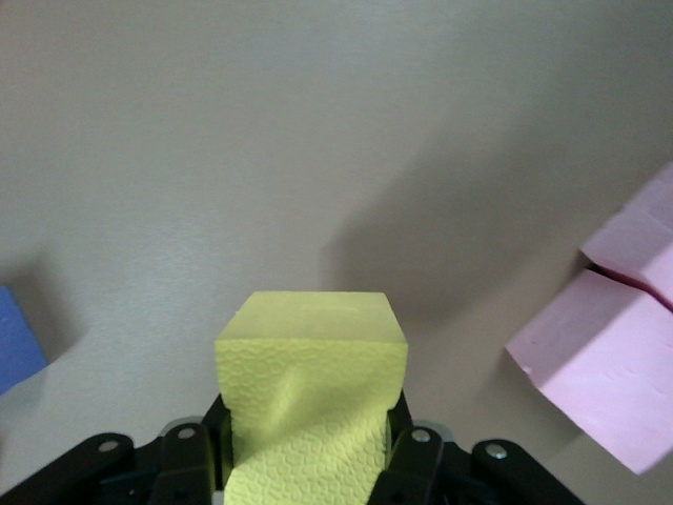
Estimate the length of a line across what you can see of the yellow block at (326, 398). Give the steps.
True span ≈ 5.4 cm
Edge pixels: (223, 398), (398, 398)
Span in pixels = 398 − 223 = 175 px
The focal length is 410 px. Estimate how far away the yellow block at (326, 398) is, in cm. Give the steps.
Distance = focal length × true span / span in pixels = 410 × 5.4 / 175 = 12.7 cm
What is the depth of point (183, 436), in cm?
11.3
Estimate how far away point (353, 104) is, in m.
0.21
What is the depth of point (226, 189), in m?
0.23
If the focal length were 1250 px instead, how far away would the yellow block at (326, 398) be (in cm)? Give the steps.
Distance = focal length × true span / span in pixels = 1250 × 5.4 / 175 = 38.6 cm
